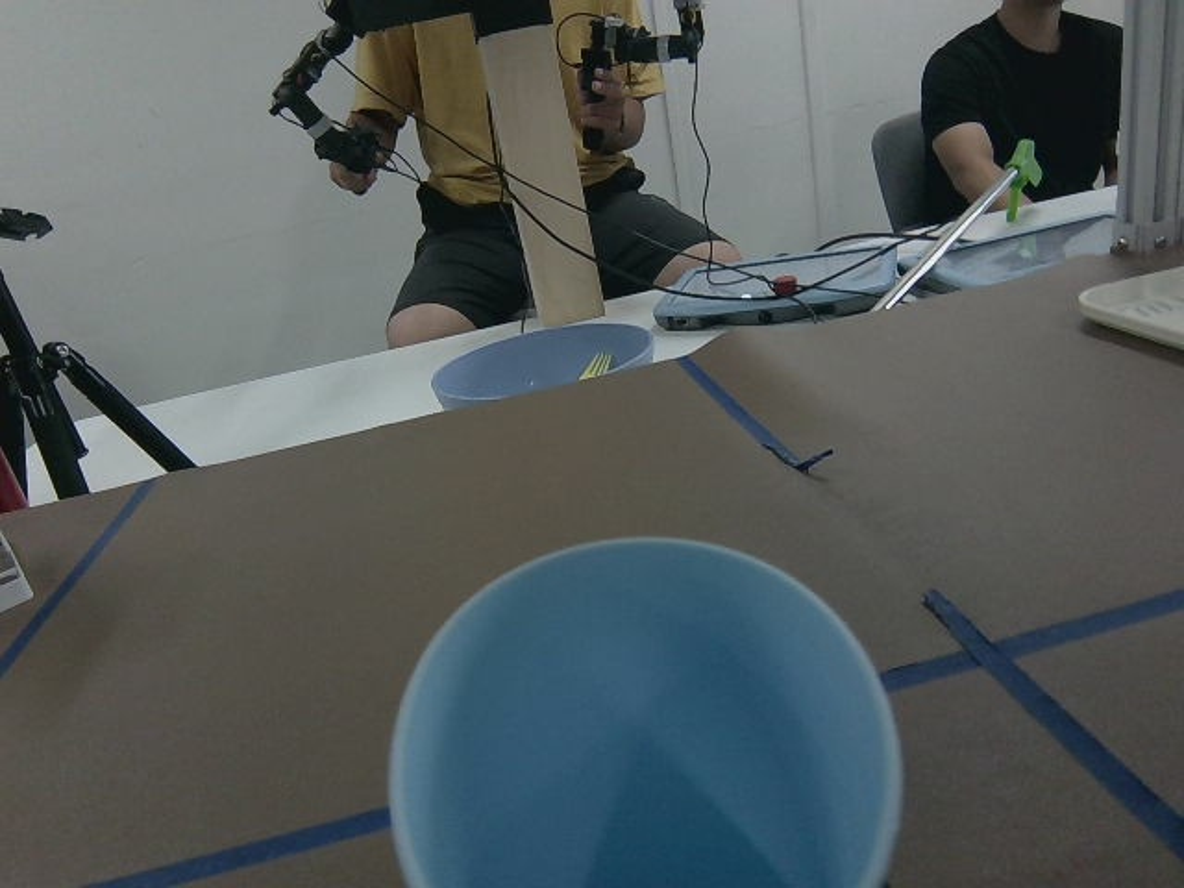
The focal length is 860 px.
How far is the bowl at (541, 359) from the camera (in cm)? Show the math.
Physical size ≈ 19.9 cm
Opposite edges: (431, 384), (652, 335)
Size in pixels = √((652 − 431)² + (384 − 335)²) = 226 px
Distance = focal length × physical size / size in pixels = 860 × 19.9 / 226 = 75.7 cm
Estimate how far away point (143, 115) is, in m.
2.178
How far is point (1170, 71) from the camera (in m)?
0.618
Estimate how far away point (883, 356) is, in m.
0.575
